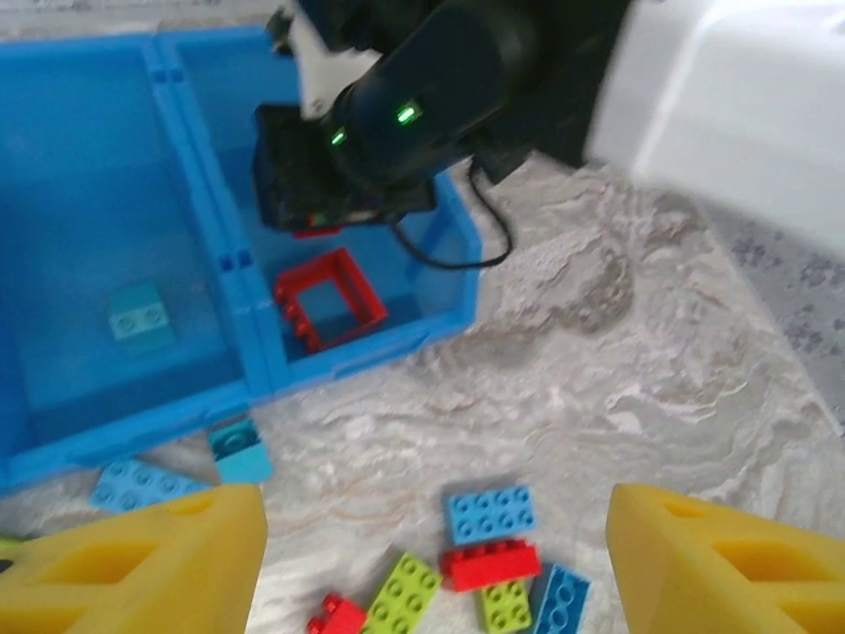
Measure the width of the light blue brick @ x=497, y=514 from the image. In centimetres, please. roughly 3.1 centimetres
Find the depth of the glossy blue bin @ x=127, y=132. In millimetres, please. Maybe 373 millimetres.
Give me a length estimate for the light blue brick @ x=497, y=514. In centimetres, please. I'd put the light blue brick @ x=497, y=514 at 6.4 centimetres.
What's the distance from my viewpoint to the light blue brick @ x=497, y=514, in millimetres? That's 372 millimetres.
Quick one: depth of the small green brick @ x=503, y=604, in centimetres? It's about 35.1 centimetres away.
